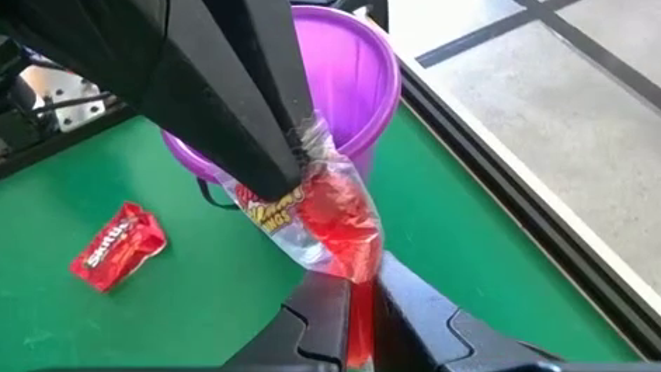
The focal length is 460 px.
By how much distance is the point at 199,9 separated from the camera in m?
0.08

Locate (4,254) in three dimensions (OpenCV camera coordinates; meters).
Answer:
(-0.309, 0.065, 0.424)

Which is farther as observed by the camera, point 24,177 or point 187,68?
point 24,177

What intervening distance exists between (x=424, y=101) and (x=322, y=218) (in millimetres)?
377

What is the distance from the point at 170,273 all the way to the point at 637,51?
5.959ft

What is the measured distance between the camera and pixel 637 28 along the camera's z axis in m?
1.68

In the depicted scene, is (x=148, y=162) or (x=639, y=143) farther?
(x=639, y=143)

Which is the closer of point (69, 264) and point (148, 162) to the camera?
point (69, 264)

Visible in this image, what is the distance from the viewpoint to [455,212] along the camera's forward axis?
1.297ft

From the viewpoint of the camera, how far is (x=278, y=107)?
0.301ft

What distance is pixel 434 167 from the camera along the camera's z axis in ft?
1.39

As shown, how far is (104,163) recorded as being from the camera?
473 millimetres

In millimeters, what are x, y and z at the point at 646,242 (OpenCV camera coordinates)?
(843, 150, 1218)

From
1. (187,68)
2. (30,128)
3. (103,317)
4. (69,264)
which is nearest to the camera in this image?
(187,68)

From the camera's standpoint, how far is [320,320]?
0.07 metres

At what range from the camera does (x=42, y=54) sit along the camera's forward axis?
0.331ft

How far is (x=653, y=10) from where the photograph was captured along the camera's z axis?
1.73 metres

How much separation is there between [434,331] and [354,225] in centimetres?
3.6

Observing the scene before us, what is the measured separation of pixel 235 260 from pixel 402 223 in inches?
5.81

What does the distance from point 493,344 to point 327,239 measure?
43 mm

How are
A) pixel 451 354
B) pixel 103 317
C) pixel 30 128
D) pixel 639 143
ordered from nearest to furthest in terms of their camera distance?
pixel 451 354
pixel 103 317
pixel 30 128
pixel 639 143

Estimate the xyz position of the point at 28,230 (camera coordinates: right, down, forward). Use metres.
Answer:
(-0.294, 0.044, 0.436)

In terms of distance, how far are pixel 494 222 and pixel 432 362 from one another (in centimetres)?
34.9
